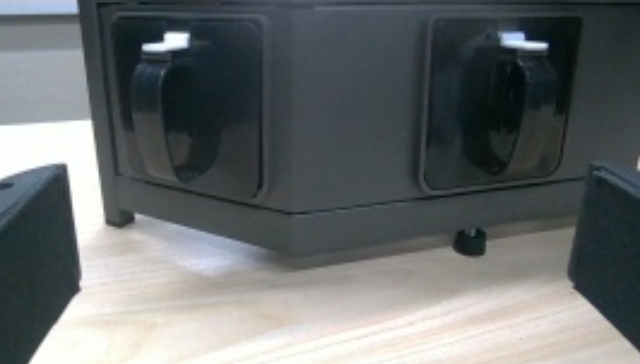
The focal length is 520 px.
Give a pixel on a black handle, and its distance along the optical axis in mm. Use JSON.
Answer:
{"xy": [164, 104], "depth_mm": 193}

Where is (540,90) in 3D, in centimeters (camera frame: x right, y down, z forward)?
(9.1, -3.8, 22.4)

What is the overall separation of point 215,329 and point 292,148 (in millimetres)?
75

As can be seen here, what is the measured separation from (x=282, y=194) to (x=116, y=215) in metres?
0.114

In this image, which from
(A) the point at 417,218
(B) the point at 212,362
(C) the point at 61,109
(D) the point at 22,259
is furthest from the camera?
(C) the point at 61,109

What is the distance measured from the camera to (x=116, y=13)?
222 mm

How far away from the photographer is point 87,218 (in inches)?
11.22

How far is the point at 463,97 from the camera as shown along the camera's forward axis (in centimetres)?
23.7

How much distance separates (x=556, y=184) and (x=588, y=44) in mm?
71

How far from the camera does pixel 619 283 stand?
93 mm

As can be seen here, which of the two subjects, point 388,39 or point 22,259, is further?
point 388,39

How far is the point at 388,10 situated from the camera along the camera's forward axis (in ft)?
0.685

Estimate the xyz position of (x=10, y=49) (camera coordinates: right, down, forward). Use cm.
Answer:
(-87.7, -37.4, 138.5)

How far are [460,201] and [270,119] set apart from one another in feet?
0.351

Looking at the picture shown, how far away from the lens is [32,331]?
7.8 centimetres

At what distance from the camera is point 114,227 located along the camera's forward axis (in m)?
0.279

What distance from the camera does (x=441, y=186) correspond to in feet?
0.821

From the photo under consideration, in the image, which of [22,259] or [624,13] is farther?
[624,13]
